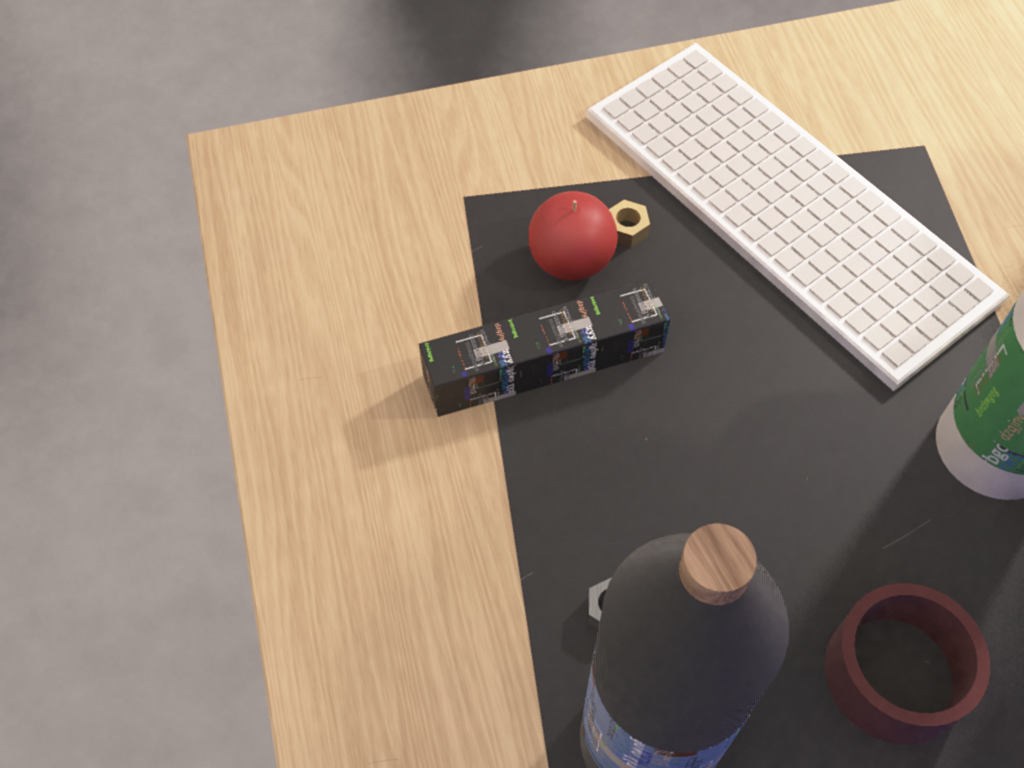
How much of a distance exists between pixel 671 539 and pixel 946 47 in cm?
71.6

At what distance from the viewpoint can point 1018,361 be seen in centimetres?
71.6

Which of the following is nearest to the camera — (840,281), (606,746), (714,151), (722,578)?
(722,578)

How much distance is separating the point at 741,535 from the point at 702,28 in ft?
5.577

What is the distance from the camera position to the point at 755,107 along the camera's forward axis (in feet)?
3.273

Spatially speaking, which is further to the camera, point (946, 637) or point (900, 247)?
point (900, 247)

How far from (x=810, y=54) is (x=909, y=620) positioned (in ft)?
1.771

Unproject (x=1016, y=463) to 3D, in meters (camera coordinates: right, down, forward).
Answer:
(0.343, 0.054, 0.781)

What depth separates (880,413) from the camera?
0.863 meters

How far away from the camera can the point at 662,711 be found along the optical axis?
1.739ft

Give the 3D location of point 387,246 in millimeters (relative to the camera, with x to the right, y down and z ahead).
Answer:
(-103, -113, 945)

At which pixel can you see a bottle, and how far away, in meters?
(682, 652), 0.503 meters

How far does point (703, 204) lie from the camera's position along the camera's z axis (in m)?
0.947

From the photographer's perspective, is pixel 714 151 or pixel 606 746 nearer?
pixel 606 746

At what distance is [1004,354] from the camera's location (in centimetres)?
73.0

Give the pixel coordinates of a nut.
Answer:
(633, 216)

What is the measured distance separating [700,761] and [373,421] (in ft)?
1.202

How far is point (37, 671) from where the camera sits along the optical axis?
1.443m

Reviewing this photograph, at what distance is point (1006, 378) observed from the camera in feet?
2.408
